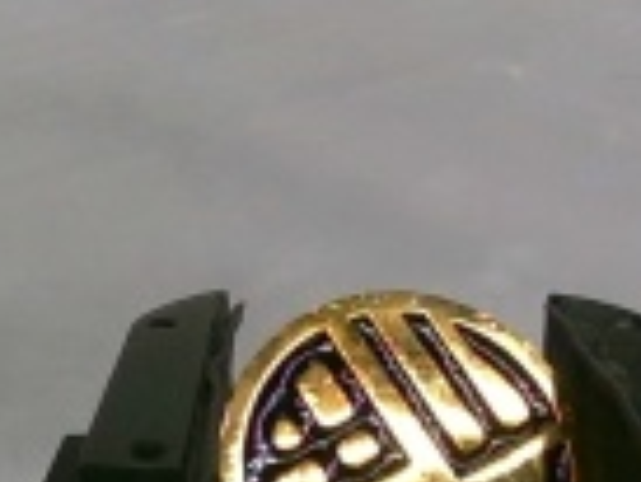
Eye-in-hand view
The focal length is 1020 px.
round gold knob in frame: Yes.
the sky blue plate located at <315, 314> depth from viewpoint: No sky blue plate visible.
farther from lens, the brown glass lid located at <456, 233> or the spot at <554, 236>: Can't see any brown glass lid.
